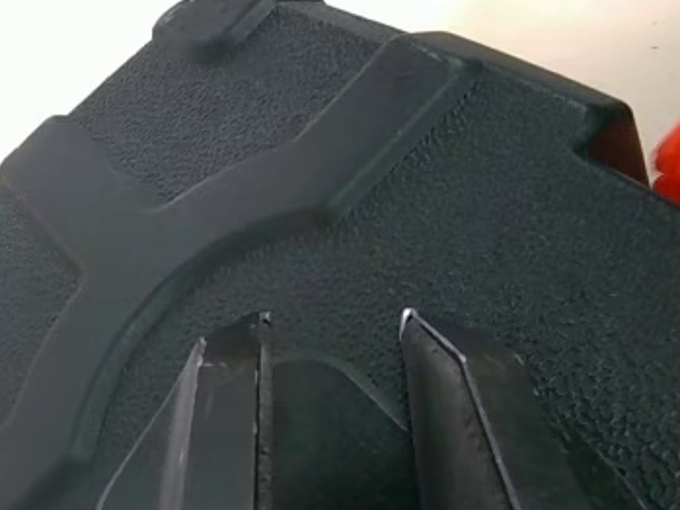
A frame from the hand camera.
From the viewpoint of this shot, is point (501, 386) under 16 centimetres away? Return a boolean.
true
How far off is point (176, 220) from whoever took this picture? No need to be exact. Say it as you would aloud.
twelve centimetres
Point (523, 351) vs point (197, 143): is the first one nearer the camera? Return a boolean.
true
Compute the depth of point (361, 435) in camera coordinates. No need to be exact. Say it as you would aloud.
ten centimetres
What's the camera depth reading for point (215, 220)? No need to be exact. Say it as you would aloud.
twelve centimetres
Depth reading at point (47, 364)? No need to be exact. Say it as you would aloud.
twelve centimetres
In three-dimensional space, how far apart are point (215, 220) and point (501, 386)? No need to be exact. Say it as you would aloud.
six centimetres
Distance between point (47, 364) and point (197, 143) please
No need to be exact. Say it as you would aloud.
four centimetres
